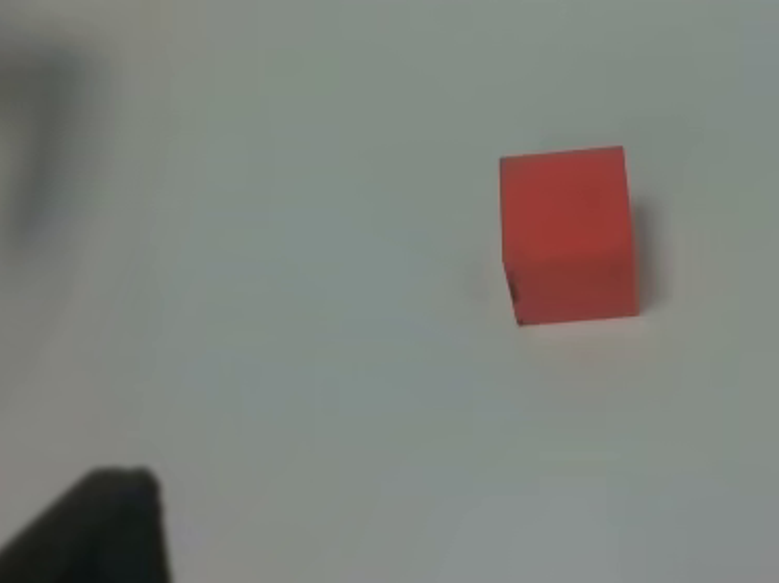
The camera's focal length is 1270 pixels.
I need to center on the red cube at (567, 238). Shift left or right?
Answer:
Hmm, right.
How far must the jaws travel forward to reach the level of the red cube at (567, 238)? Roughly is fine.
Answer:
Approx. 23 cm.
